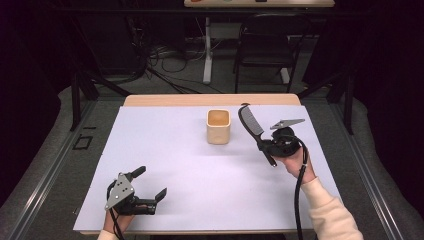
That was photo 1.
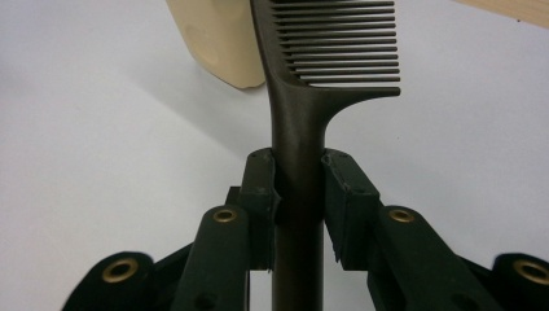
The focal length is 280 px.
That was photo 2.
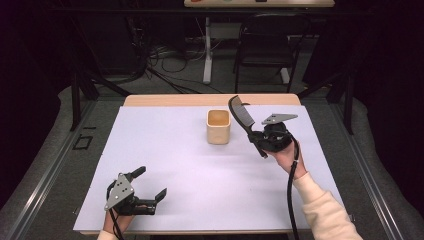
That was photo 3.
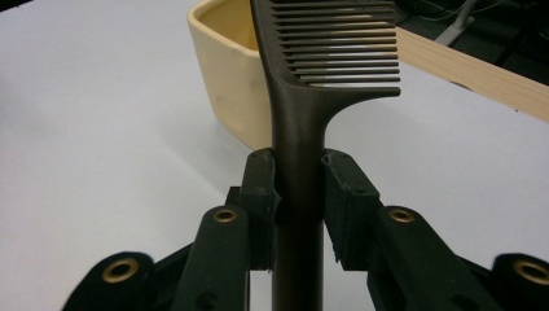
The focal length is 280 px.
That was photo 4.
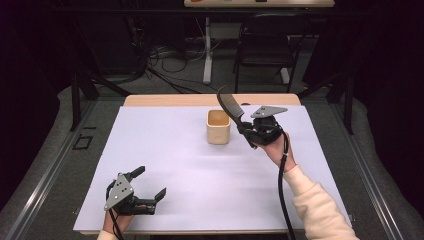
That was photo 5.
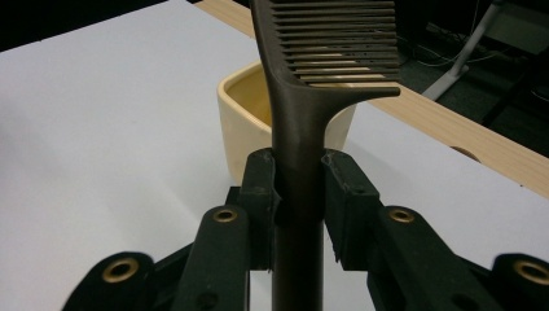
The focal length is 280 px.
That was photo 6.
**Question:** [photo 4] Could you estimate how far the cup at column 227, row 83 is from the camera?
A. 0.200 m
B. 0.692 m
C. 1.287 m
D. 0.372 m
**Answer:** A. 0.200 m

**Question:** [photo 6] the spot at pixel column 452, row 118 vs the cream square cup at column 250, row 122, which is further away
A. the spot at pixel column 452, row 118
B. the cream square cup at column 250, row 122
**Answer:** A. the spot at pixel column 452, row 118

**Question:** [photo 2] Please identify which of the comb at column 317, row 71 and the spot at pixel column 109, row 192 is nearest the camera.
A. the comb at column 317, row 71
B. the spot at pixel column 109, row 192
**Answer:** A. the comb at column 317, row 71

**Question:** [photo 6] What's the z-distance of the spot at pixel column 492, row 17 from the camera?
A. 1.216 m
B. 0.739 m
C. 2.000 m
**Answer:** A. 1.216 m

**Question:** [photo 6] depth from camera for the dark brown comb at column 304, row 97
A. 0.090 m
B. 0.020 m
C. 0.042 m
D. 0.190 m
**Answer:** A. 0.090 m

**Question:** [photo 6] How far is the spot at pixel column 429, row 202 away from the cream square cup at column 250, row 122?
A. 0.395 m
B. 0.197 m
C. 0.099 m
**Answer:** B. 0.197 m

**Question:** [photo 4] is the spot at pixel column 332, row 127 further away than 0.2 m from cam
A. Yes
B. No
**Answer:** A. Yes

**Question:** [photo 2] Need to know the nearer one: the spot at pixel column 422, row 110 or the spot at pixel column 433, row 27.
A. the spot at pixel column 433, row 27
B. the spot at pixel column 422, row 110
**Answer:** B. the spot at pixel column 422, row 110

